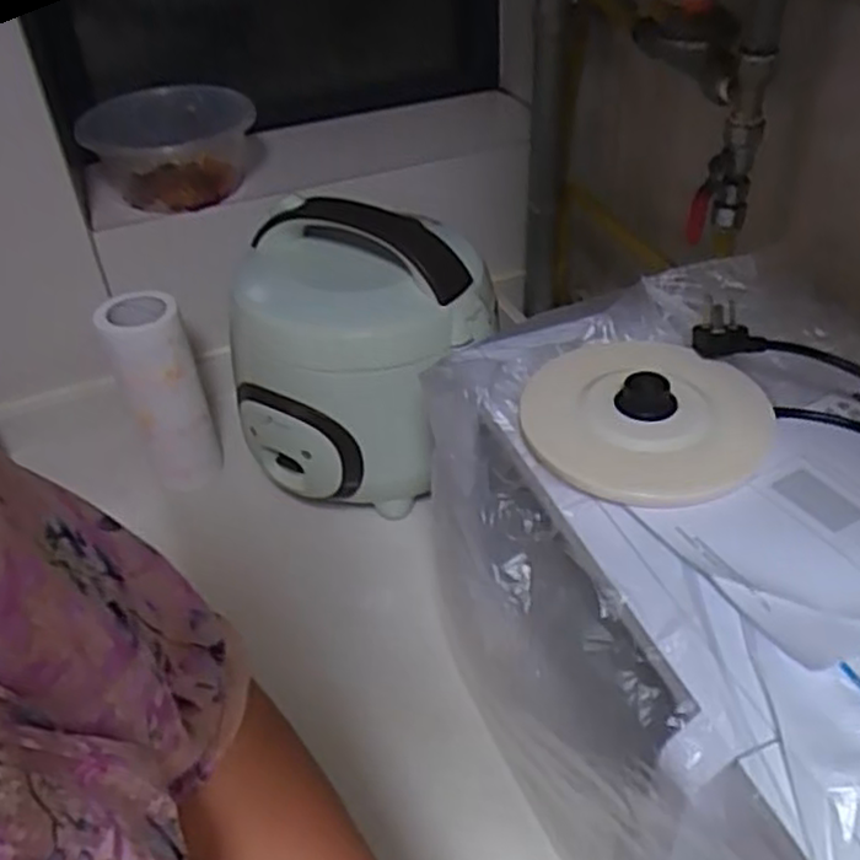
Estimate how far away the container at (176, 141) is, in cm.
84.6
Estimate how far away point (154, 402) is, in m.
0.776
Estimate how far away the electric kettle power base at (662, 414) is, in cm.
52.8
